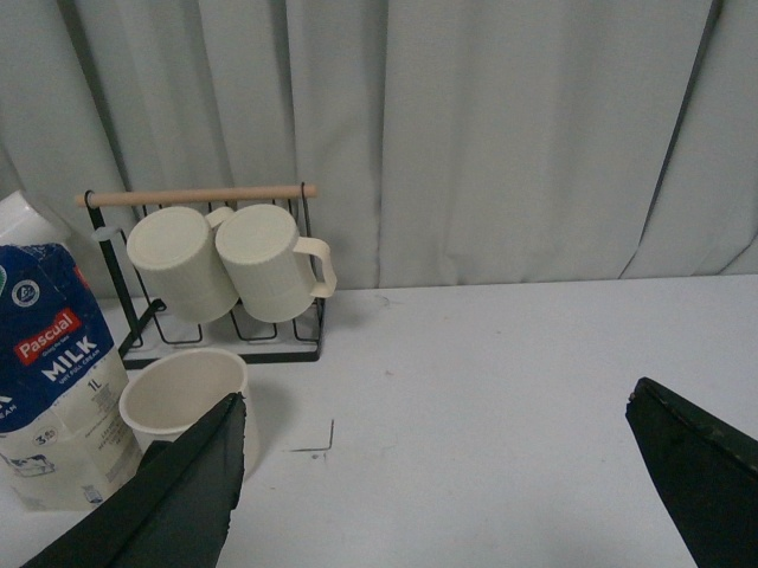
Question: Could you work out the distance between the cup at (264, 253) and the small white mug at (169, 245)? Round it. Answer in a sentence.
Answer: The direct distance between the cup at (264, 253) and the small white mug at (169, 245) works out to 9cm.

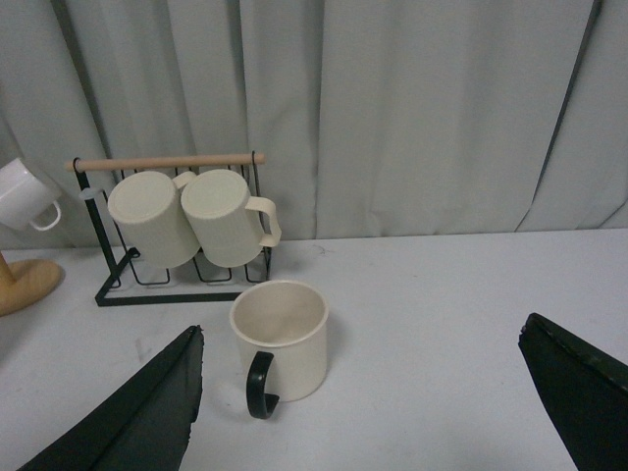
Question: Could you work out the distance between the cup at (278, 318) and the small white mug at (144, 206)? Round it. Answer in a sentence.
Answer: The direct distance between the cup at (278, 318) and the small white mug at (144, 206) works out to 19cm.

